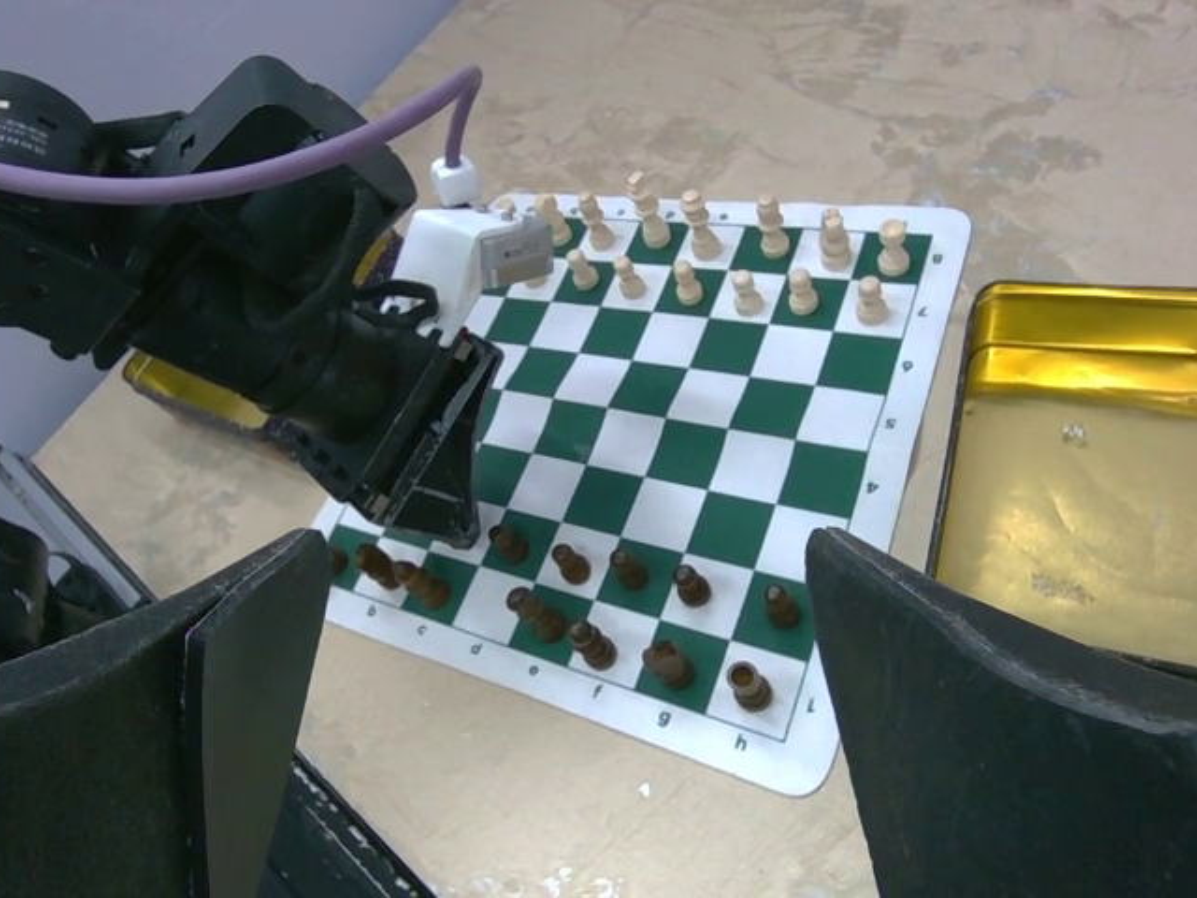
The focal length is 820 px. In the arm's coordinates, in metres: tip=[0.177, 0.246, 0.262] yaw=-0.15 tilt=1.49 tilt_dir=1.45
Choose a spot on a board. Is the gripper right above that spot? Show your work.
Board: pixel (700, 431)
Where the gripper would land: (780, 804)
Error right in the image: about -0.015 m
Error up in the image: about 0.194 m
Image right, in the arm's axes = (cos(yaw), sin(yaw)) = (cos(-0.15), sin(-0.15)) = (0.989, -0.149)
Image up, in the arm's axes = (-sin(yaw), cos(yaw)) = (0.149, 0.989)
Move = error right * image right + error up * image up = -0.015 * (0.989, -0.149) + 0.194 * (0.149, 0.989) = (0.014, 0.194) m
New position = tip + move = (0.177, 0.246) + (0.014, 0.194) = (0.191, 0.440) m
Length of the move = sqrt(0.014^2 + 0.194^2) = 0.195 m
Lined up (within 0.02 m)? 0.195 >= 0.02, so no
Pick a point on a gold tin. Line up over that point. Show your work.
Gold tin: pixel (1145, 504)
Where the gripper would land: (780, 804)
Error right in the image: about 0.175 m
Error up in the image: about 0.109 m
Image right, in the arm's axes = (cos(yaw), sin(yaw)) = (cos(-0.15), sin(-0.15)) = (0.989, -0.149)
Image up, in the arm's axes = (-sin(yaw), cos(yaw)) = (0.149, 0.989)
Move = error right * image right + error up * image up = 0.175 * (0.989, -0.149) + 0.109 * (0.149, 0.989) = (0.189, 0.082) m
New position = tip + move = (0.177, 0.246) + (0.189, 0.082) = (0.366, 0.328) m
Length of the move = sqrt(0.189^2 + 0.082^2) = 0.206 m
Lined up before the move (within 0.02 m)? 0.206 >= 0.02, so no
